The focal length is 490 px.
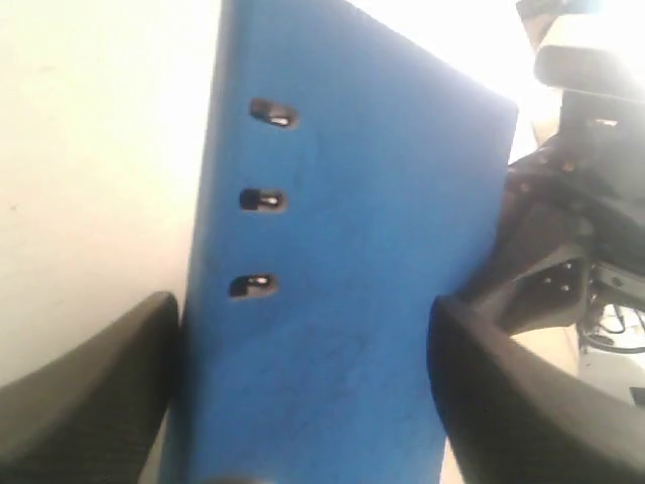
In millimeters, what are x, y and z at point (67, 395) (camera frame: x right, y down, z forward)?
(-36, 25, 72)

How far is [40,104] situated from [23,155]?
0.071ft

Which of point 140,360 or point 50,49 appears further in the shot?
point 50,49

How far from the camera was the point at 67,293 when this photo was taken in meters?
0.153

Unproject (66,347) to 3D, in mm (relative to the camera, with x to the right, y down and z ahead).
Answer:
(-75, 38, 147)

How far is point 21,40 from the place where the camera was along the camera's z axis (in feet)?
0.559

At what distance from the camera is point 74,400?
7.1cm

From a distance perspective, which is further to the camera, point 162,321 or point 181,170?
point 181,170

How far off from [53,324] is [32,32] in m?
0.102

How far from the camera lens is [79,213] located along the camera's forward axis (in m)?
0.165

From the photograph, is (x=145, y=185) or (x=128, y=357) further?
(x=145, y=185)

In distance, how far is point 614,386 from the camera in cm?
103.6

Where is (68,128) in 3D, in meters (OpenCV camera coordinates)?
(-0.087, -0.031, 0.173)

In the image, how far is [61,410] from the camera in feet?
0.224

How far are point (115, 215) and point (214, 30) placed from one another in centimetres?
13.0

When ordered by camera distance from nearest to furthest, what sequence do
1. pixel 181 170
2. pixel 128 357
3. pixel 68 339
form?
pixel 128 357 → pixel 68 339 → pixel 181 170

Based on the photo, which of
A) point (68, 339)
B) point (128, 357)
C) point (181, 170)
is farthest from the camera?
point (181, 170)

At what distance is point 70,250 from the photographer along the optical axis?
15.8 cm

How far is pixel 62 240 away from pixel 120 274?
0.021m

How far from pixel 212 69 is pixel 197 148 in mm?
52

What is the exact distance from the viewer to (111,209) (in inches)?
6.89

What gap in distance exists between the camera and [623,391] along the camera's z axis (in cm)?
102.6

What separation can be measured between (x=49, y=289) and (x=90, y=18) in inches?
4.39
